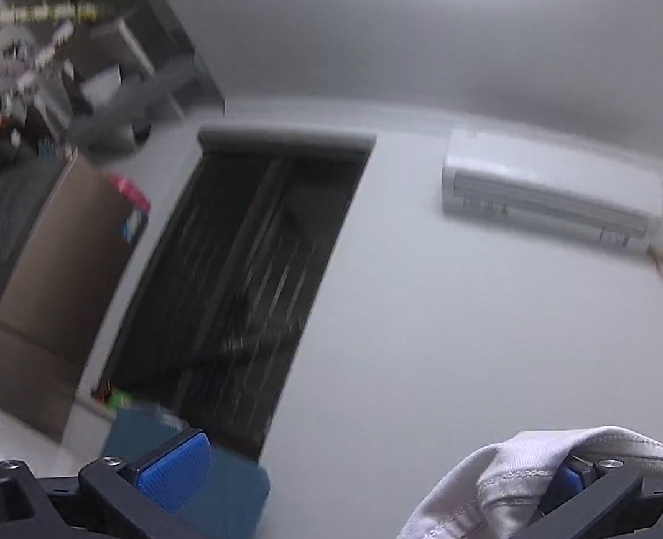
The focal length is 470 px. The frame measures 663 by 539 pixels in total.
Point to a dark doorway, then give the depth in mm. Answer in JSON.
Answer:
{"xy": [257, 287], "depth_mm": 1874}

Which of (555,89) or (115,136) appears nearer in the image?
(555,89)

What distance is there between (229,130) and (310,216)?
0.622 meters

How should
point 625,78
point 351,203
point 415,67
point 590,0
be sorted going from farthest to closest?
point 351,203 > point 415,67 > point 625,78 > point 590,0

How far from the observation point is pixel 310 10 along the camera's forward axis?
153.7 cm

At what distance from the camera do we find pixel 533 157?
1.436 meters

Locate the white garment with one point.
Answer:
[488,501]

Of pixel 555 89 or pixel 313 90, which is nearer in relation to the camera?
pixel 555 89

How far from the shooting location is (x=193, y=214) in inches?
83.62

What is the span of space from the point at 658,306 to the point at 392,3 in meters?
1.380

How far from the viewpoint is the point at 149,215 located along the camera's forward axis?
209.0 centimetres

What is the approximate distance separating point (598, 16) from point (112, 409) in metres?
2.244

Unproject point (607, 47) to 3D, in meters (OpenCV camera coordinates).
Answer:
(0.880, -0.759, 1.209)

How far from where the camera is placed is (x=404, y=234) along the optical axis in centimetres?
165.8

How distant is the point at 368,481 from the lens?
1.334 metres

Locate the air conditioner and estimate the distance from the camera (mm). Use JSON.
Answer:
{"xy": [550, 196], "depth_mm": 1399}

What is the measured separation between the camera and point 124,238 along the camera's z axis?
6.452ft

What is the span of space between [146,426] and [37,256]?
772mm

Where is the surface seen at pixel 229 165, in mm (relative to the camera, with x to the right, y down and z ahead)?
(-493, -507, 2195)

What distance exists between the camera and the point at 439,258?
1.585m
